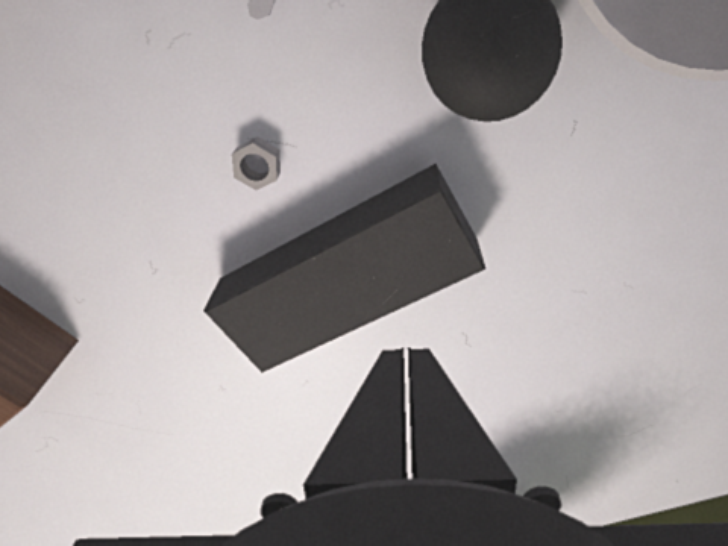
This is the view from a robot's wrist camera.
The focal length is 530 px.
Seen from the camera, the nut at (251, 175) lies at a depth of 205 mm.
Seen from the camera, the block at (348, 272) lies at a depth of 201 mm.
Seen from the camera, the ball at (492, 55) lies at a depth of 142 mm.
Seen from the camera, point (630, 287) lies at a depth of 229 mm.
